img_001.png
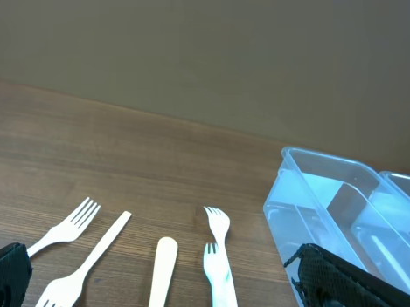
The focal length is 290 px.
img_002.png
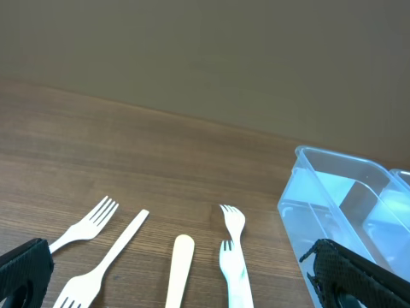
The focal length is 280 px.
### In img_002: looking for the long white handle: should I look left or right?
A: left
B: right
A

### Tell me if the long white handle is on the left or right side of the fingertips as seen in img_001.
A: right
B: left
B

